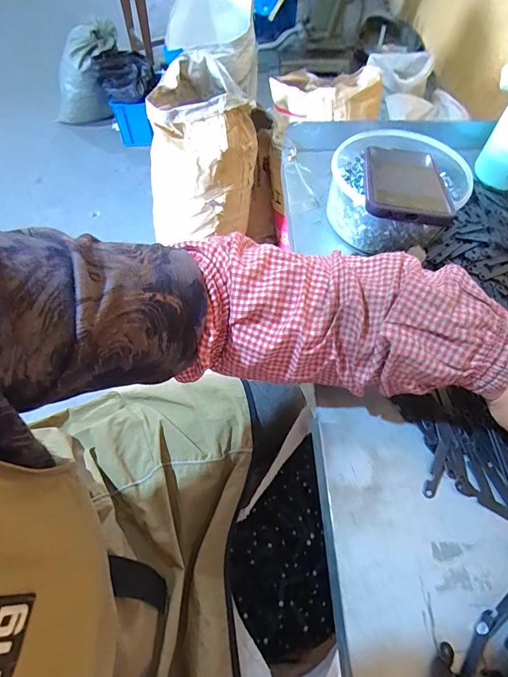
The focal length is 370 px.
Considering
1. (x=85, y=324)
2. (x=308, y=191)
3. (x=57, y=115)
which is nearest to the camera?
(x=85, y=324)

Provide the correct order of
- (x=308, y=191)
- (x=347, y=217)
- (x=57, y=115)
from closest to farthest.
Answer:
(x=347, y=217)
(x=308, y=191)
(x=57, y=115)

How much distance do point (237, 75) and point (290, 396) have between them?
48.67 inches

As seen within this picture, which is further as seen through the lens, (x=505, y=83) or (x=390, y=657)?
(x=505, y=83)

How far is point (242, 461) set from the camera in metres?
0.482

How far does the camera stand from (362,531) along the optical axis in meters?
0.279

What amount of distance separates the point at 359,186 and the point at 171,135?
87.4 centimetres

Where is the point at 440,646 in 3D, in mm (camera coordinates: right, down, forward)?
(123, 203, 244)

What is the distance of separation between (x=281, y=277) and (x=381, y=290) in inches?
2.85

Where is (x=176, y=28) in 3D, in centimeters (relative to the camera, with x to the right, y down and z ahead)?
(-27.6, -110.6, 132.6)

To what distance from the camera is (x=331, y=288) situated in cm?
26.6

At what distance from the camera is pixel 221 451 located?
0.489 m

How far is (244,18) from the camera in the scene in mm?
1397

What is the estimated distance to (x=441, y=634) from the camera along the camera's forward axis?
24.8 centimetres

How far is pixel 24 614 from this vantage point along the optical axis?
18.7 cm

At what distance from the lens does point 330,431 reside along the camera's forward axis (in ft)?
1.055

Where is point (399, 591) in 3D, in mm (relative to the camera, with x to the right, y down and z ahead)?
(102, 178, 261)

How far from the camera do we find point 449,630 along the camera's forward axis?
24.9 cm

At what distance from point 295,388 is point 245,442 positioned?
0.108 metres

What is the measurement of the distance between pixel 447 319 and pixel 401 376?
0.167 feet

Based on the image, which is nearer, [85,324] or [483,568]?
[85,324]

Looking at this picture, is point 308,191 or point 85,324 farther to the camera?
point 308,191

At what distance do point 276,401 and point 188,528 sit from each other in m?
0.196
